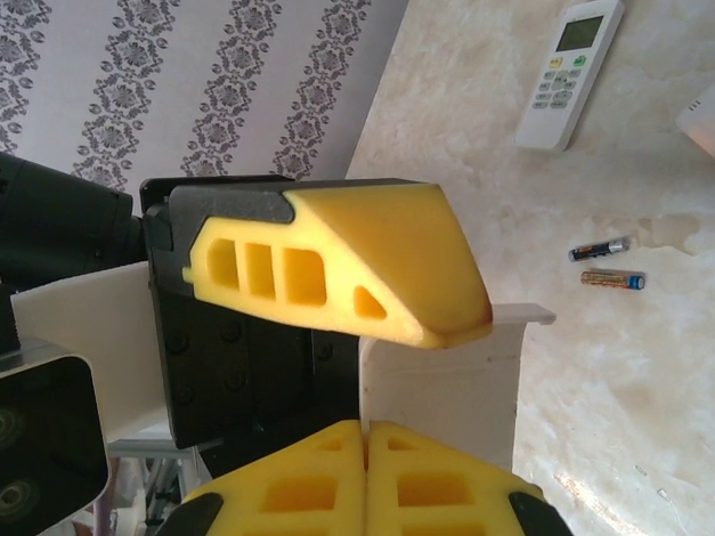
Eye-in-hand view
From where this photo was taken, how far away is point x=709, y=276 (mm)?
About 274 millimetres
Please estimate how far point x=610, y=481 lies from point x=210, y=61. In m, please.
About 0.703 metres
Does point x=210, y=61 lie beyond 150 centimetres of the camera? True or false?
False
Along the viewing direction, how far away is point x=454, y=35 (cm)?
About 57.7 centimetres
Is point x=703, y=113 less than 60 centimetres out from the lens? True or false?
True
